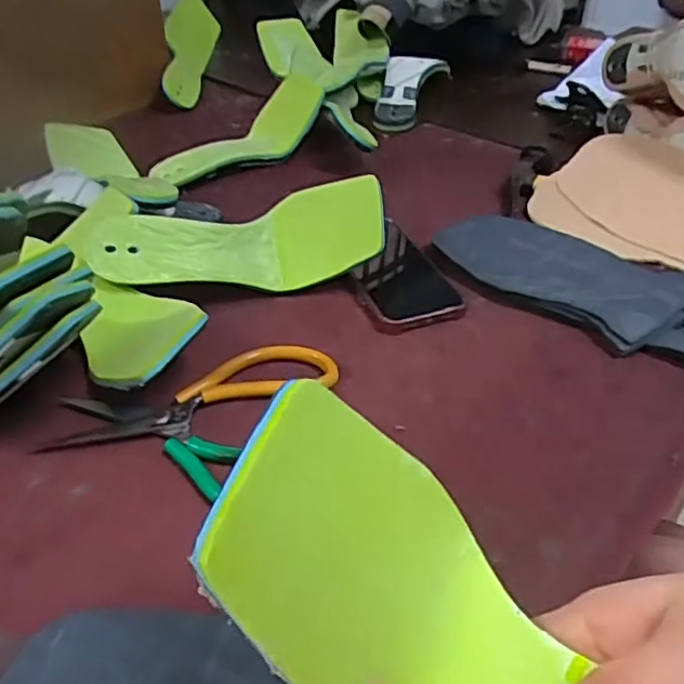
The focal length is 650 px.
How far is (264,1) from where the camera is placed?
3.894 feet

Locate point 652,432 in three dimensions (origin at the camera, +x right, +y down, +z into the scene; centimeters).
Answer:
(20.4, 5.9, 42.9)

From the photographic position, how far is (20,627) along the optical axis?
0.32 metres

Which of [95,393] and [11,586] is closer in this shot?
[11,586]

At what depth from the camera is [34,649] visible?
313mm

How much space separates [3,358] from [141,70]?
591 mm

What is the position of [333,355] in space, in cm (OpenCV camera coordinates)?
(-0.6, 1.0, 47.4)

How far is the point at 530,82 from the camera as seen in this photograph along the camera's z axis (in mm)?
974

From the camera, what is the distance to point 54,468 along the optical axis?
39.8 centimetres

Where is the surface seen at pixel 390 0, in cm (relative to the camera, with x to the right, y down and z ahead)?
(6.6, -46.5, 88.8)

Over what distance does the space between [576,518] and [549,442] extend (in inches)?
2.26

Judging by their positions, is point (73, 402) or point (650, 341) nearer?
point (73, 402)

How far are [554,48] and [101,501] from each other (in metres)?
1.00

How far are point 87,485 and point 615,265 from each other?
45.5 cm

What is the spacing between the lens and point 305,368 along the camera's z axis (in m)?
0.47

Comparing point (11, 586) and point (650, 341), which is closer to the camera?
point (11, 586)

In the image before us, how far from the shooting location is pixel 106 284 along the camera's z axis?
0.49m

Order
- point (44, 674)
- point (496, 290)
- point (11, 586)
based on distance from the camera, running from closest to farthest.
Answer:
point (44, 674) → point (11, 586) → point (496, 290)

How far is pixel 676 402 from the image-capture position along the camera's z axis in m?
0.45

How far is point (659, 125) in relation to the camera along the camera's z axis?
0.69 m

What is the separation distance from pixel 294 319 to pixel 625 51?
486 millimetres

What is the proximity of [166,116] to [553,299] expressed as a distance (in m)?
0.57

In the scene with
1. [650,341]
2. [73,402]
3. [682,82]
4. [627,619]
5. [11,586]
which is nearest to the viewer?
[627,619]
